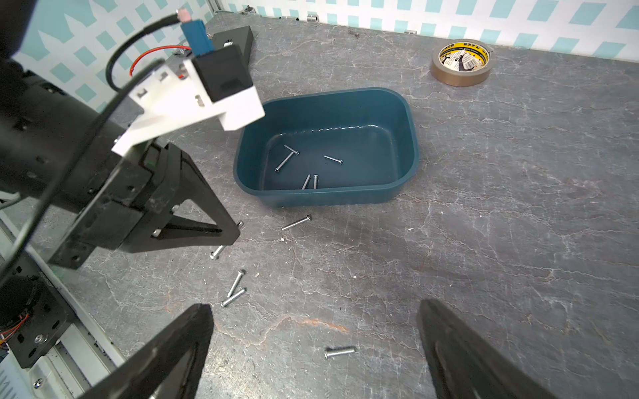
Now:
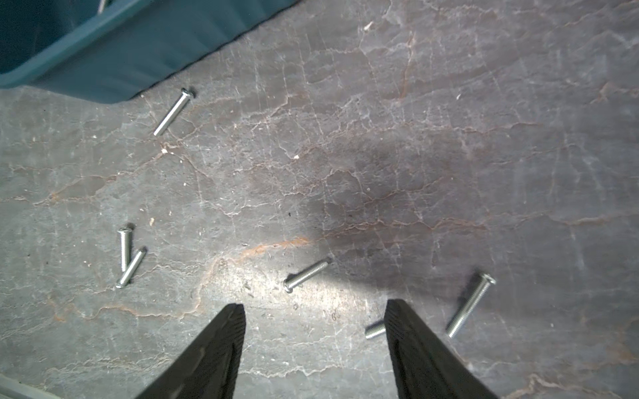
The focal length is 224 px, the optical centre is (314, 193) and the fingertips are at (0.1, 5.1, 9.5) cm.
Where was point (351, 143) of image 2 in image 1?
[387, 283]
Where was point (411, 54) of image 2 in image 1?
[429, 252]
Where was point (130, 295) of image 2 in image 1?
[221, 315]
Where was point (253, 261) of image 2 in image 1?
[308, 328]
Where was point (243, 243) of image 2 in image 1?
[306, 314]
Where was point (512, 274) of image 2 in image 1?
out of view
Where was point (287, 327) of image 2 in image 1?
[314, 385]
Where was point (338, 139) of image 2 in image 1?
[381, 278]
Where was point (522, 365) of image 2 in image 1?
out of view
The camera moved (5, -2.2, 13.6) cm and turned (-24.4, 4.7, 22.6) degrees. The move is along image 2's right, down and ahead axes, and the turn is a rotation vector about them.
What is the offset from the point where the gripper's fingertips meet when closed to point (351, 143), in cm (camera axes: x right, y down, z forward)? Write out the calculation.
Match in image 1: (387, 283)
Lens distortion: small
Without the rotation = (387, 283) rotated by (24.4, -4.7, -22.6) degrees = (373, 156)
Disparity in x = 373 − 351 = 22 px
Pixels from centre = 373 − 314 = 59 px
Depth = (focal length × move right − pixels from centre × move ahead) ÷ disparity = (224 × 5 − 59 × 13.6) ÷ 22 = (1120 − 802.4) ÷ 22 = 317.6 ÷ 22 = 14.4 cm
Right of the camera ≈ 2.4 cm
Down from the camera ≈ -3.0 cm
Offset = (right, down, depth) − fingertips = (2.4, -3.0, 14.4) − (0.1, 5.1, 9.5) = (2.3, -8.1, 4.9) cm
Would closing now pinch that exact spot? no
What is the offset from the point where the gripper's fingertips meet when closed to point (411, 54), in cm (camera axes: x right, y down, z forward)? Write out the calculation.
Match in image 1: (429, 252)
Lens distortion: small, but non-square pixels can throw off triangulation
Depth ≈ 14.5 cm
Right of the camera ≈ 6.3 cm
Down from the camera ≈ -8.4 cm
Offset = (right, down, depth) − fingertips = (6.3, -8.4, 14.5) − (0.1, 5.1, 9.5) = (6.2, -13.5, 5.0) cm
Would closing now pinch that exact spot? no
